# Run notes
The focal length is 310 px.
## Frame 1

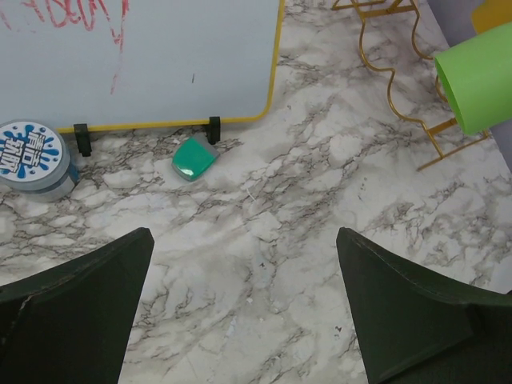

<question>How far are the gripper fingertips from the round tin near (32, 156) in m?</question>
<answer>0.248</answer>
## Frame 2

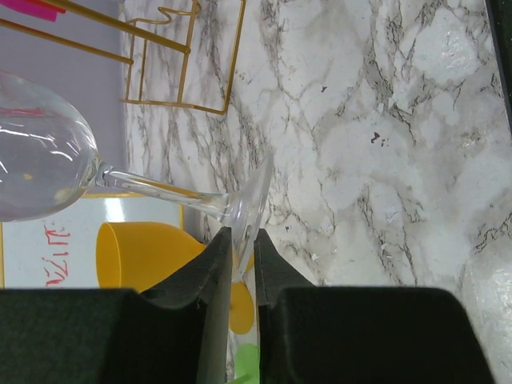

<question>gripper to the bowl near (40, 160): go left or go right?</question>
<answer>left</answer>
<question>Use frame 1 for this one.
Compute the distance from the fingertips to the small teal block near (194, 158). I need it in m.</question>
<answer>0.259</answer>
